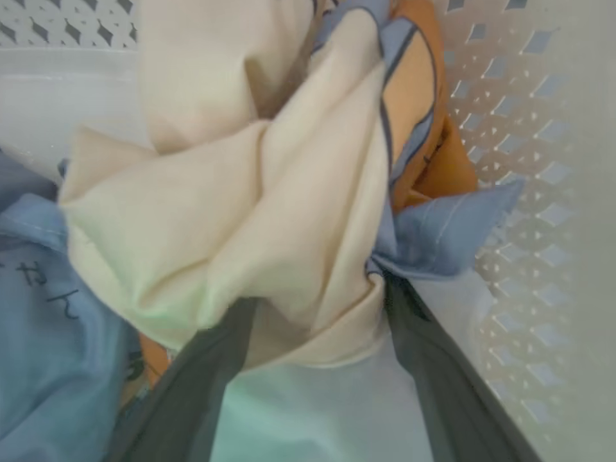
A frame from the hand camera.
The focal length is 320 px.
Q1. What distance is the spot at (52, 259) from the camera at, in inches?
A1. approximately 4.4 in

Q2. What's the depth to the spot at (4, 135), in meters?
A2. approximately 0.134 m

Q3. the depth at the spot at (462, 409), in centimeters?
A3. approximately 6.2 cm

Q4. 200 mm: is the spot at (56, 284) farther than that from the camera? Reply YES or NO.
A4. NO

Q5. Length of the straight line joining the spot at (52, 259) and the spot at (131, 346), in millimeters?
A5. approximately 42 mm

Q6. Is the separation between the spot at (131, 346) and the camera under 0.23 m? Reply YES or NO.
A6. YES

